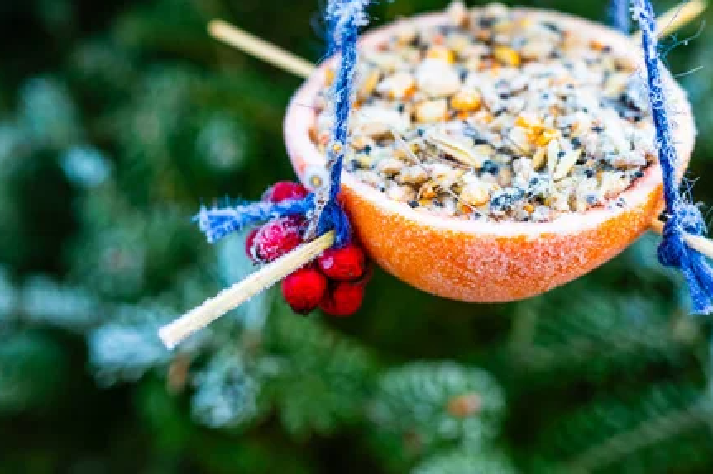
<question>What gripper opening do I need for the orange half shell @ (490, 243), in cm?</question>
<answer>7.0 cm</answer>
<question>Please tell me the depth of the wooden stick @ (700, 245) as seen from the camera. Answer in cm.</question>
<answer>25.6 cm</answer>
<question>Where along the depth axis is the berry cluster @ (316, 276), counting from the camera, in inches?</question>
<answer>10.4 in</answer>
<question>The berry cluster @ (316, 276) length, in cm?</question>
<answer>2.9 cm</answer>
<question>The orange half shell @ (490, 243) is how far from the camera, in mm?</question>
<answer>249 mm</answer>
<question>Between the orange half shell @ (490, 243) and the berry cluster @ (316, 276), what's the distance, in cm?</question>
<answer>3.8 cm</answer>
